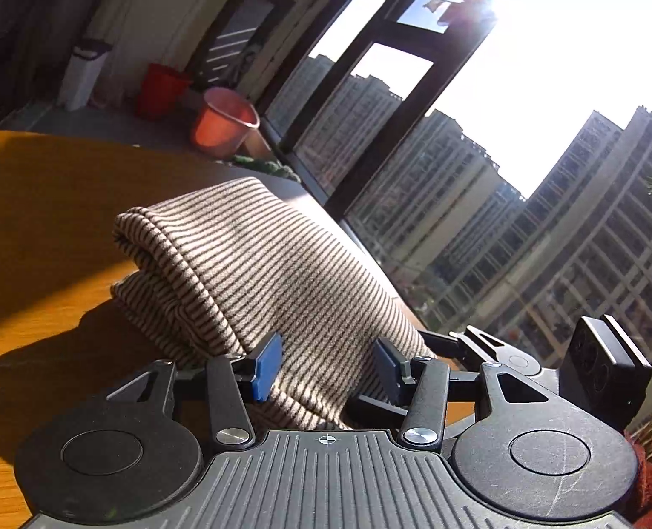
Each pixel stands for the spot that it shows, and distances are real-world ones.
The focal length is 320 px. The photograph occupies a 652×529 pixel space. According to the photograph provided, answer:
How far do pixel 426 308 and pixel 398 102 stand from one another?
947mm

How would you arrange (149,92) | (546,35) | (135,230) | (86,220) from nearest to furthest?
(135,230), (86,220), (546,35), (149,92)

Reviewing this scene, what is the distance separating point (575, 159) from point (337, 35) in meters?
1.713

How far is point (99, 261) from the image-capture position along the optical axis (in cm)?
15.7

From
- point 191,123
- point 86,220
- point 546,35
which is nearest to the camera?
point 86,220

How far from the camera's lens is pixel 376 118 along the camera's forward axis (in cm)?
142.8

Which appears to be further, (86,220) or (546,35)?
(546,35)

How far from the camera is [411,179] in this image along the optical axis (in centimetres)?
126.2

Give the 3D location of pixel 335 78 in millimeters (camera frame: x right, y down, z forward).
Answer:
(56, -1062, 1601)

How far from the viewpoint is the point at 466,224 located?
3.652 ft

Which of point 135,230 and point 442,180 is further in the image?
point 442,180

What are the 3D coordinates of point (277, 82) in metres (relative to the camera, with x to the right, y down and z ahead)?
(-0.359, -1.338, 2.046)

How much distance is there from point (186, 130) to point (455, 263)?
171.8 centimetres

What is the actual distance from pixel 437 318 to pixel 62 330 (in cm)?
123.3

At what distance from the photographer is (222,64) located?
1.815 m

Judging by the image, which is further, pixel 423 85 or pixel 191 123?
pixel 191 123

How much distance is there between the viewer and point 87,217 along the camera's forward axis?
171mm

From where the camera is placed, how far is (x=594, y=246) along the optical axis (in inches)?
30.91

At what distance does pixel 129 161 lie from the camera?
0.810 feet

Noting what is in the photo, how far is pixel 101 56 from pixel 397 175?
1.627 meters

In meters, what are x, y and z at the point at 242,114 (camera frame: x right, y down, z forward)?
(-0.548, -0.990, 1.881)

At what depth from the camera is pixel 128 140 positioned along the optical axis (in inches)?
50.43

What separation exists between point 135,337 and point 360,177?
1289mm
